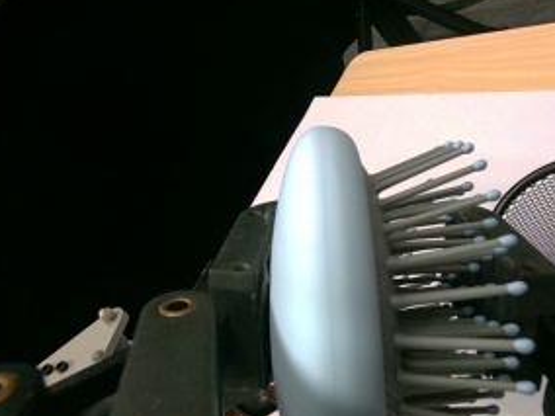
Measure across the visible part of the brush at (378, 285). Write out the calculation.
Actual size: about 4.4 cm
Endpoints: (270, 285), (526, 285)
Size in the image = 526 - 270 = 256 px
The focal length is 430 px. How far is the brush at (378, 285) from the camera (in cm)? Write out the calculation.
Depth = focal length * actual size / size in the image = 430 * 4.4 / 256 = 7.4 cm
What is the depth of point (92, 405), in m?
0.066
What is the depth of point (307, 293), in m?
0.069
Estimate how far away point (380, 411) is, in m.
0.067
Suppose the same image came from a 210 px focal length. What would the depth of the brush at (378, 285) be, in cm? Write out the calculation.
Depth = focal length * actual size / size in the image = 210 * 4.4 / 256 = 3.6 cm
